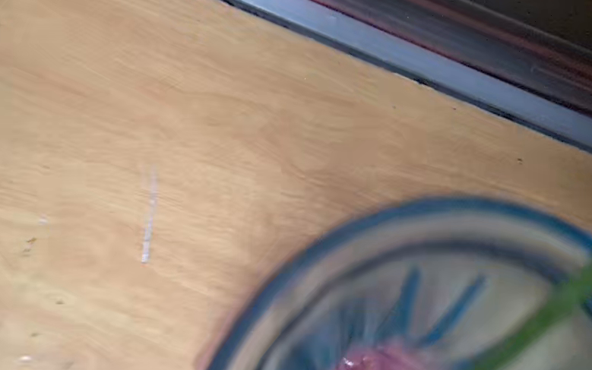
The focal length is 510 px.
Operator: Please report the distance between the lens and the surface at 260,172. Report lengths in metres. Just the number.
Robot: 0.315
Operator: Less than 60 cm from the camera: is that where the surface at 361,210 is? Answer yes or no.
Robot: Yes.
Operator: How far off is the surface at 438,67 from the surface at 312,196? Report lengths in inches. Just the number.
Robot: 4.9
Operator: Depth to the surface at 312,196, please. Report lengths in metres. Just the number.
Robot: 0.316
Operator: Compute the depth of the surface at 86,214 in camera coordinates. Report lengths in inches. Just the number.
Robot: 11.4
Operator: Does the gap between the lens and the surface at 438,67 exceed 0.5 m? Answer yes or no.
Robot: No.
